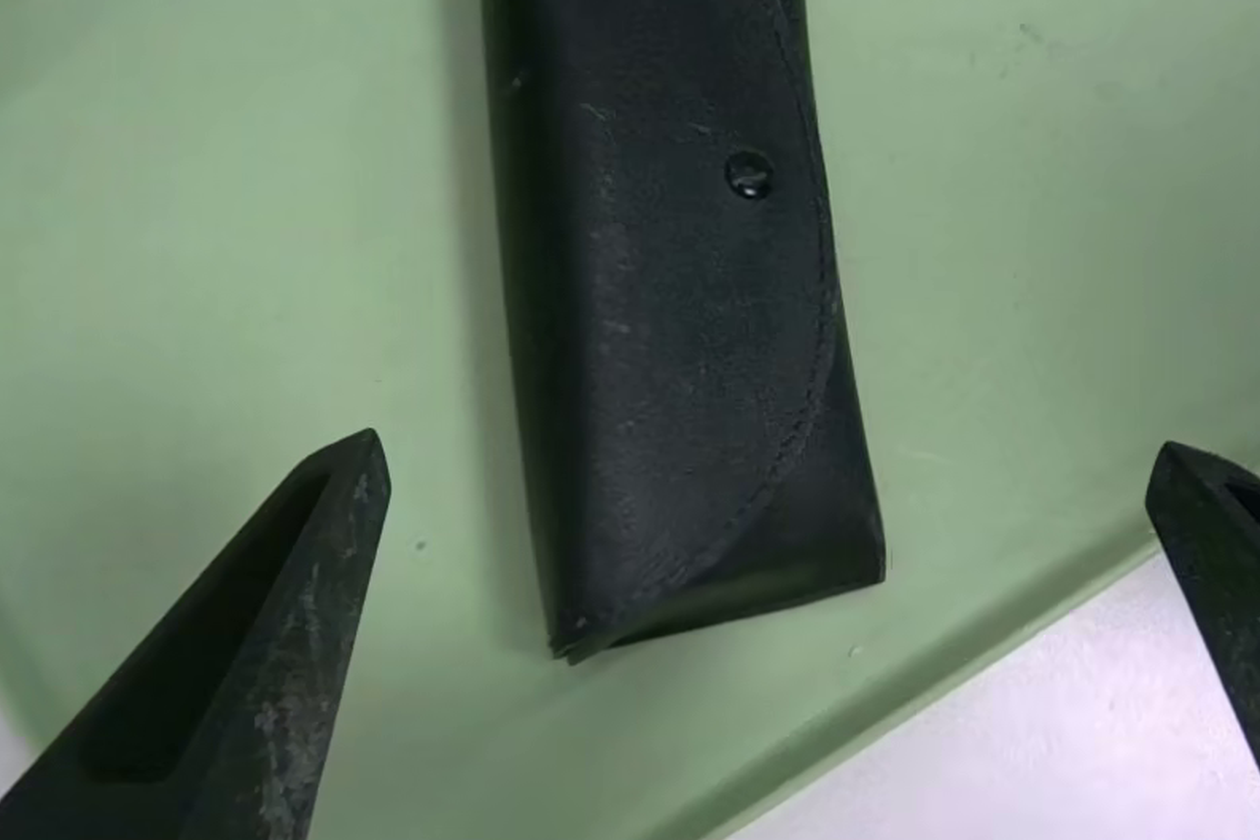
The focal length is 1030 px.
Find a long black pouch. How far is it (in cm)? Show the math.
Pixel: (670, 274)
Opposite edges: (505, 296), (835, 251)
Size in the image = sqrt((835 - 505)**2 + (296 - 251)**2) = 333 px
Real size ~ 6.5 cm
Depth = focal length * real size / size in the image = 1030 * 6.5 / 333 = 20.1 cm
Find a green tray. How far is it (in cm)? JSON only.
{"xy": [67, 320], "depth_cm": 22.9}
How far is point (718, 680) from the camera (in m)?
0.223
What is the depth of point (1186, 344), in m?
0.232
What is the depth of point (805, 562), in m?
0.207
